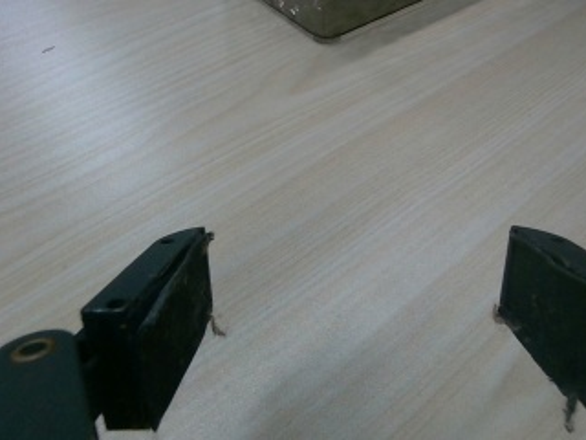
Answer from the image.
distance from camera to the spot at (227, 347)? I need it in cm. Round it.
Looks like 14 centimeters.
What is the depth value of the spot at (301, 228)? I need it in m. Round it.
Estimated at 0.17 meters.
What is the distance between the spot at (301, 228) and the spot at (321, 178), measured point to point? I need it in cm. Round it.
It comes to 3 centimeters.
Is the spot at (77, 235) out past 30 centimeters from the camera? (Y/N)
N
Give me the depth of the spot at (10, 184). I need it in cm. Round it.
The spot at (10, 184) sits about 21 centimeters away.
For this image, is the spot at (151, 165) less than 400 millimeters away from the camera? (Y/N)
Y
